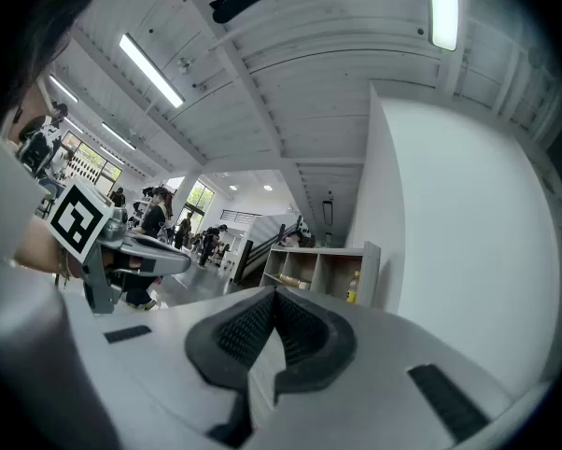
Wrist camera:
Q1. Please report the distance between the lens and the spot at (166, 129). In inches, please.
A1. Approx. 74.1 in

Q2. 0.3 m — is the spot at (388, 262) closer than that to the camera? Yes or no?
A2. No

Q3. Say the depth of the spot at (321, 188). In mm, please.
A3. Approx. 2811 mm

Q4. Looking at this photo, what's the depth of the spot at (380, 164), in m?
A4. Approx. 0.846 m

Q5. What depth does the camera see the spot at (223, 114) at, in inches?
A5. Approx. 65.3 in

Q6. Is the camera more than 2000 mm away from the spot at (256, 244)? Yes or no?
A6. Yes

